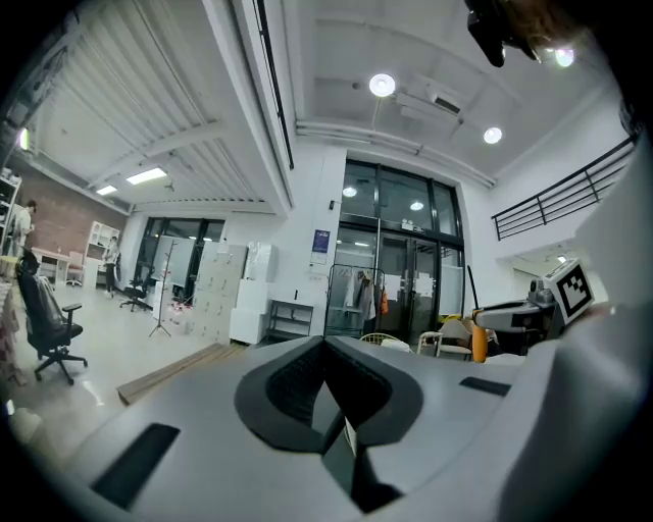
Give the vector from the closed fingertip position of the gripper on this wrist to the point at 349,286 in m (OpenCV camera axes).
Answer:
(0.480, 0.384, 2.562)

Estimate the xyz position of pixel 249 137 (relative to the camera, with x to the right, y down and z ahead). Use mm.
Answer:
(-696, -1211, 1169)

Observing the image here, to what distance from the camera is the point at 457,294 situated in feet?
10.29

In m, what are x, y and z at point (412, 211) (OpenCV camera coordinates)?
(2.300, -1.286, 3.478)

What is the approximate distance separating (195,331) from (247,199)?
107.79 inches

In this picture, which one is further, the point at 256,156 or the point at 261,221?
the point at 261,221

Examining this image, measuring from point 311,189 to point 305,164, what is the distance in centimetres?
72.1

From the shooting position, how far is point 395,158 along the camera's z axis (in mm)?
3289

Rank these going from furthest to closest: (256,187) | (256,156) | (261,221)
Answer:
(261,221) → (256,187) → (256,156)

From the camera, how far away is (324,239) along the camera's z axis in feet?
9.58

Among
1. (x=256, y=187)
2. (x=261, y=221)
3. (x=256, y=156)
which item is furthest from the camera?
(x=261, y=221)

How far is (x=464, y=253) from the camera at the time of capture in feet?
10.52

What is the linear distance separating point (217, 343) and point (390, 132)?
6139 millimetres

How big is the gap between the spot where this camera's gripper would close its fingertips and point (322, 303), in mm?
2704

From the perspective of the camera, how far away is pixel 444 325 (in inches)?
70.93

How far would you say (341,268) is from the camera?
9.786 ft

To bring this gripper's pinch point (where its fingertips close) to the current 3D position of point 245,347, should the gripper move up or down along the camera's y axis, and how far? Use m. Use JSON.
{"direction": "down", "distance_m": 1.299}

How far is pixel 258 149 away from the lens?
1329 mm

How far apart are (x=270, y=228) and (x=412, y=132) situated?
181.47 inches

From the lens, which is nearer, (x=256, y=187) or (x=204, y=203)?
(x=256, y=187)

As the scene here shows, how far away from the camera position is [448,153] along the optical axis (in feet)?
10.36

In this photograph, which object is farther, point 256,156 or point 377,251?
point 377,251

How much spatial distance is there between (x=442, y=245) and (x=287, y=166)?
3.92m

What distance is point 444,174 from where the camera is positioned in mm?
3268

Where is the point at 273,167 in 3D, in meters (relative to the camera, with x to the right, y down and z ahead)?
(-0.630, -1.254, 1.812)

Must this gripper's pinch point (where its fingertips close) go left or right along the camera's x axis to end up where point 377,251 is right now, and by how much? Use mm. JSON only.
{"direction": "right", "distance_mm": 1167}

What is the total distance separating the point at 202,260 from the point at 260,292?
1294 millimetres
